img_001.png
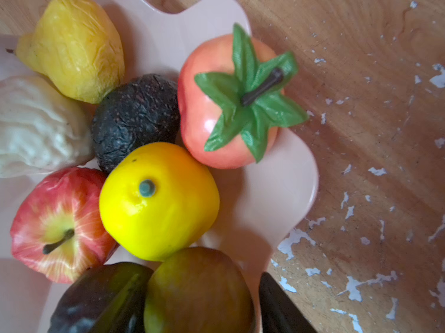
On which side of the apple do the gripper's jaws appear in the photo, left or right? right
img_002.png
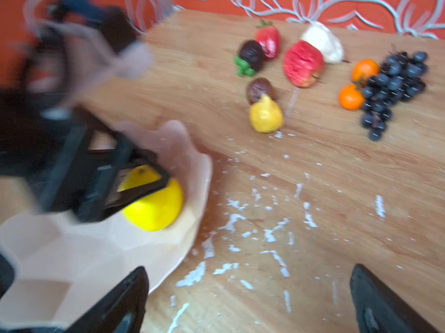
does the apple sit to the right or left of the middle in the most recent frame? right
